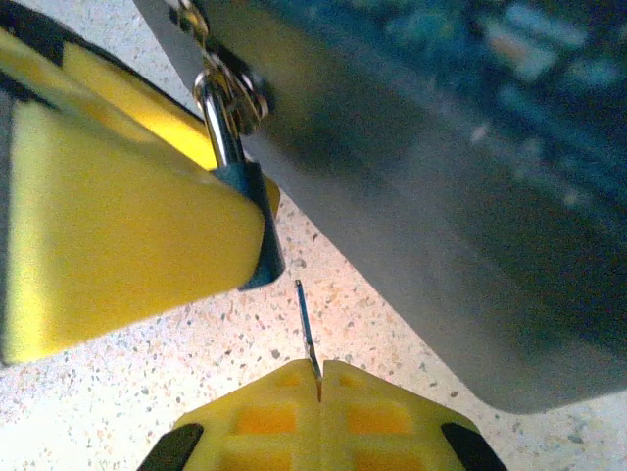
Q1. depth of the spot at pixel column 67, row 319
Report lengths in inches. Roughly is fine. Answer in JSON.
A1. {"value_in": 2}

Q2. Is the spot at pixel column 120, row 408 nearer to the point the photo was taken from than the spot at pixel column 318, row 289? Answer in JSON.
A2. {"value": false}

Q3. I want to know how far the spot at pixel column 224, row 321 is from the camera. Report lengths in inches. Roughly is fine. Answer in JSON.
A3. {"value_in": 6}

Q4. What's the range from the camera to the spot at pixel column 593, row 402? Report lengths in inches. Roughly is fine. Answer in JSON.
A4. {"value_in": 4}

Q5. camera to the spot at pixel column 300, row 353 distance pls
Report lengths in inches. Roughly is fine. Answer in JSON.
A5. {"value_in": 6}

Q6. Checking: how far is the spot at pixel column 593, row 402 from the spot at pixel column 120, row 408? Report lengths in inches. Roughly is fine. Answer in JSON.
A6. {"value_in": 7}

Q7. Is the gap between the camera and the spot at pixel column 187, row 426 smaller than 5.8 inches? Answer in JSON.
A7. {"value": true}

